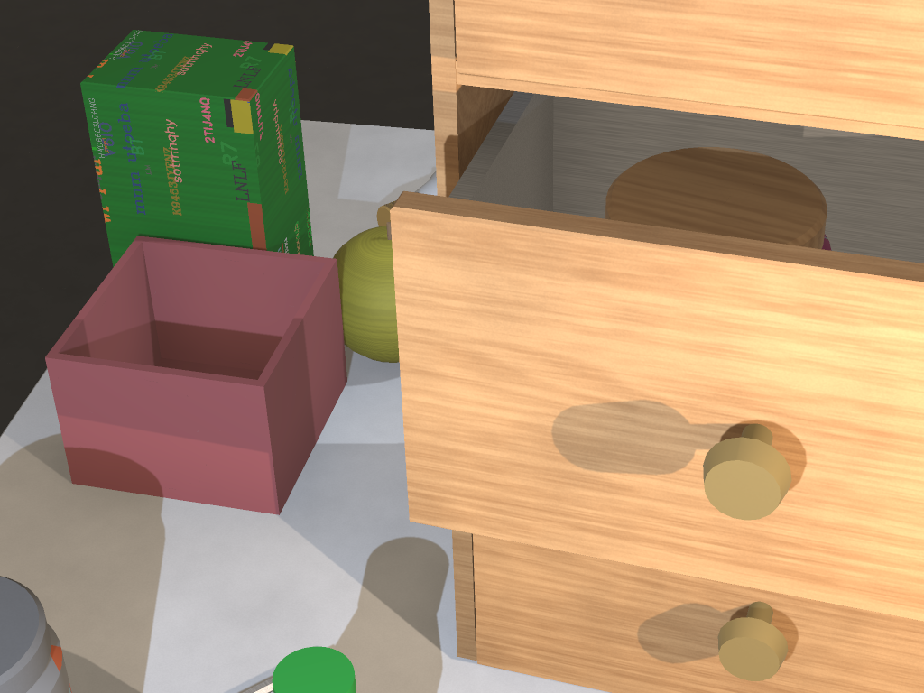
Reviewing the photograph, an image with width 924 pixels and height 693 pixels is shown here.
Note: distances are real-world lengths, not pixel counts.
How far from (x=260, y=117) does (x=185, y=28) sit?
2711 millimetres

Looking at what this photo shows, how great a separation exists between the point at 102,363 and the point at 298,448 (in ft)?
0.37

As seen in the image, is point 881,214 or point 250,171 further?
point 250,171

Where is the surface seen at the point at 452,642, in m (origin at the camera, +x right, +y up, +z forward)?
(-0.004, -0.137, 0.783)

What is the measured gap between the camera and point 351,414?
92.4cm

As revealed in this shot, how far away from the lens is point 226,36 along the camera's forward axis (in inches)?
136.15

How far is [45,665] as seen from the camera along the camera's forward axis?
595 mm

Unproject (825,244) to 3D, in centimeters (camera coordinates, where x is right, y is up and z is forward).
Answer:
(12.7, 3.6, 59.2)

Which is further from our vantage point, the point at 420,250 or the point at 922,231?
the point at 922,231

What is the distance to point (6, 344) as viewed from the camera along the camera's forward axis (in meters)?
2.60

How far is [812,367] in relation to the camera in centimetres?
52.4

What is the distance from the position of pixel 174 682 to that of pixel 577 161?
0.30 m

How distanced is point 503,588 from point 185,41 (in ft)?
1.22

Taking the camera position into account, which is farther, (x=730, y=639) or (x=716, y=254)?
(x=730, y=639)

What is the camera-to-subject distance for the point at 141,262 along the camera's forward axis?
36.34 inches

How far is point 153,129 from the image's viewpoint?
2.916ft

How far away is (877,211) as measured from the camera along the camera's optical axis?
0.67 m
